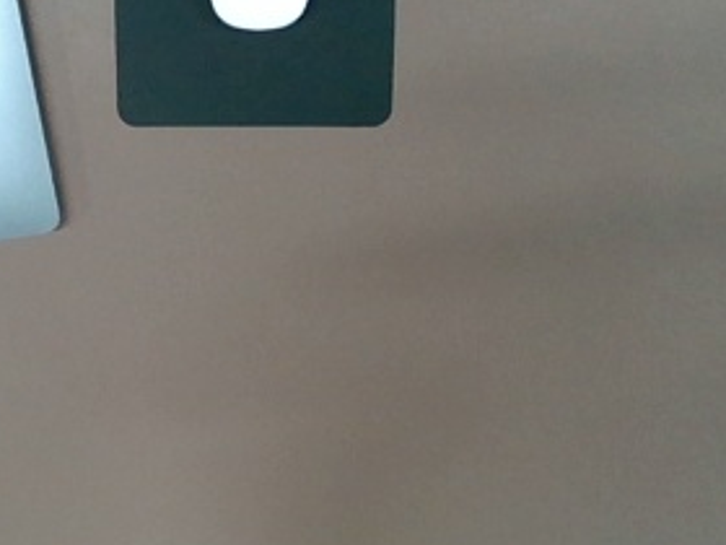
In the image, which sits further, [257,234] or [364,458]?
[364,458]

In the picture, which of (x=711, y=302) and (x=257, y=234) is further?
(x=711, y=302)

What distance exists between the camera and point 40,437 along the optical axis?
2.093 feet

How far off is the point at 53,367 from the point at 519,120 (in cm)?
32.9

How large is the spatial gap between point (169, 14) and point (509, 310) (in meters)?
0.279

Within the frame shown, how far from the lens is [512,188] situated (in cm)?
63.3

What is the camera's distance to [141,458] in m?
0.651

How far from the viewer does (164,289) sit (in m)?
0.622

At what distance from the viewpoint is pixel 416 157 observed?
62.0cm

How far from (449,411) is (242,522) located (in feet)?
0.514

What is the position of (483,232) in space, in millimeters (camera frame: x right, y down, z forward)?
(73, -25, 638)

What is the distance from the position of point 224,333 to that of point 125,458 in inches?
4.26

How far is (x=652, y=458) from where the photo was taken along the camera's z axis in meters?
0.696

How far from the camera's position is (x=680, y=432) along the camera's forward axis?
27.27 inches

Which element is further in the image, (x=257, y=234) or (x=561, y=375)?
(x=561, y=375)

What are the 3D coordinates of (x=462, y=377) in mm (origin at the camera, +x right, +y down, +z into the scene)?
(62, 67, 663)

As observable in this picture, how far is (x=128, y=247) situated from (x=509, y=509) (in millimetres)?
308

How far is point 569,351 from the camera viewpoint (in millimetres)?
667

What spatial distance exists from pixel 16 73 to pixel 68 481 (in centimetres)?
26.8

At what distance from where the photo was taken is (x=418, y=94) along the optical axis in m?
0.610

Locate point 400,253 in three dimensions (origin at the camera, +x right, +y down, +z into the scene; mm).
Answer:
(22, -12, 635)
